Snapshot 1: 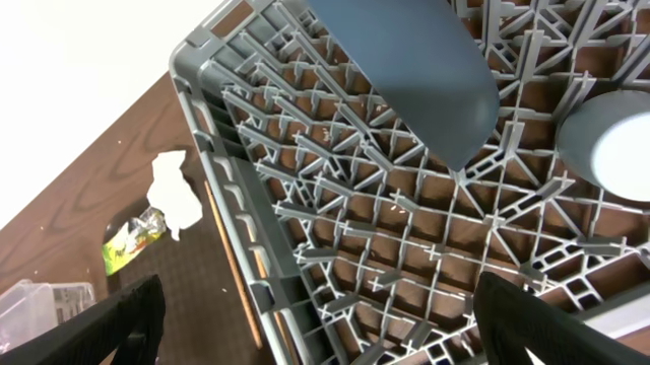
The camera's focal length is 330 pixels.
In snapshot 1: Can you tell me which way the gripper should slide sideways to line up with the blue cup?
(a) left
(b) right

b

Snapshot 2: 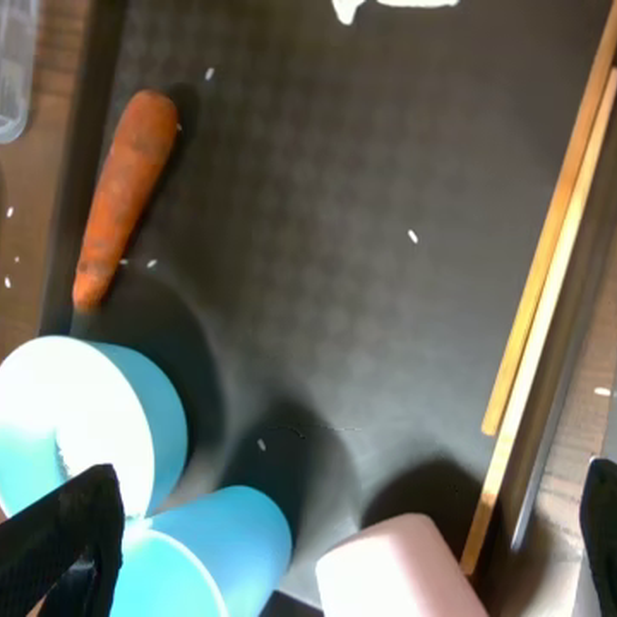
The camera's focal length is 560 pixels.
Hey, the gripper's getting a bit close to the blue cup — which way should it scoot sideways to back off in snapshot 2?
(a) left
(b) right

b

